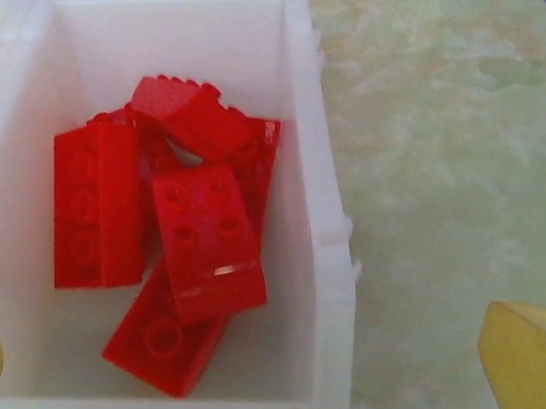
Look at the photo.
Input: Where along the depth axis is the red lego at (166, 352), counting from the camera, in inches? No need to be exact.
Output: It's roughly 7 inches from the lens.
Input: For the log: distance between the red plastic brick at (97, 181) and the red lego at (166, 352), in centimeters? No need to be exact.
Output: They're about 7 centimeters apart.
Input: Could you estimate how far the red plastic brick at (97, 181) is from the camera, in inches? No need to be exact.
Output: Estimated at 7 inches.
